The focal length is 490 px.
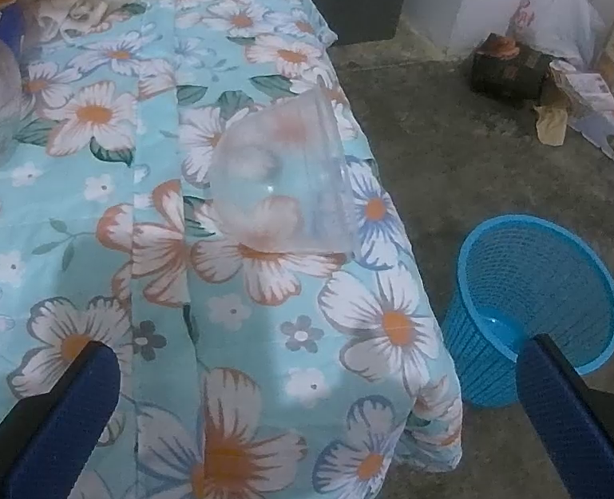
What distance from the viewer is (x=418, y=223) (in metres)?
0.92

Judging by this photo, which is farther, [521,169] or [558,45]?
[558,45]

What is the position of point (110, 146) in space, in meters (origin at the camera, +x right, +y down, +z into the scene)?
(-0.110, -0.056, 0.256)

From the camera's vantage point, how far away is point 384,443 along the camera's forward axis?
20.8 centimetres

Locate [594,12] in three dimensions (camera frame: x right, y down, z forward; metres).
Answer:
(0.880, -0.705, 1.188)

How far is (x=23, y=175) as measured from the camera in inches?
9.21

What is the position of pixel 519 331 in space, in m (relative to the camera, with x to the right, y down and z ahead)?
(0.355, 0.143, 0.768)

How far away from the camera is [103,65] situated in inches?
11.70

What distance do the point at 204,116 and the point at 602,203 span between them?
1.06 meters

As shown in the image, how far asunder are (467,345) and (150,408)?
0.50 m

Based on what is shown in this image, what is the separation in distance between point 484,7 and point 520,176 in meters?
0.56

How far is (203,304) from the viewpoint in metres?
0.21

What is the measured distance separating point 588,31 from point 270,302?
4.857 ft

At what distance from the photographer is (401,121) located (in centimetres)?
110.7

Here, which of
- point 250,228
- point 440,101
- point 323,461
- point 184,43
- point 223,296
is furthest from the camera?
point 440,101

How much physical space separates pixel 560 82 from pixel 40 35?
1.23m

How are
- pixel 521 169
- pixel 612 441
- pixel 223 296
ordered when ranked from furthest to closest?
pixel 521 169, pixel 223 296, pixel 612 441

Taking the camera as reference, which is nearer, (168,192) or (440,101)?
(168,192)

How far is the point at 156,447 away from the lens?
167 mm

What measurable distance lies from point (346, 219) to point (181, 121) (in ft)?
0.39

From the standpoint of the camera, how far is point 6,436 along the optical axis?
2.74 inches

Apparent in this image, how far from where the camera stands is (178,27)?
0.36 m

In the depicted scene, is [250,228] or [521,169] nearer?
[250,228]
